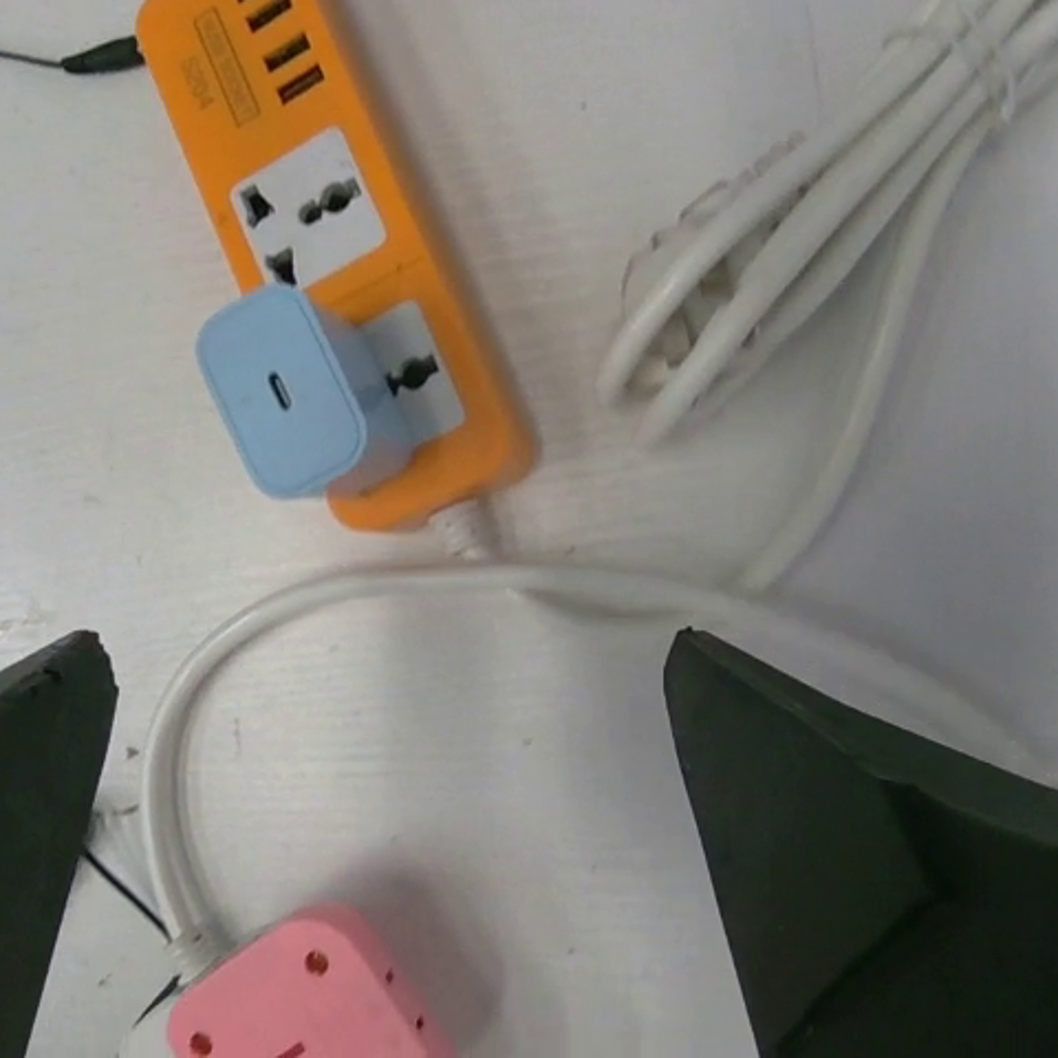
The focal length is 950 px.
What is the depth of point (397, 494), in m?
0.232
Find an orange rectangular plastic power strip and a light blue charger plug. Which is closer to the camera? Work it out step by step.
Orange rectangular plastic power strip: pixel (292, 148), depth ≈ 23.9 cm
Light blue charger plug: pixel (292, 364), depth ≈ 19.3 cm
Comparison: 19.3 < 23.9
Closer to the camera: light blue charger plug
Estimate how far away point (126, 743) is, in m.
0.289
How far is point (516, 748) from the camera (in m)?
0.252
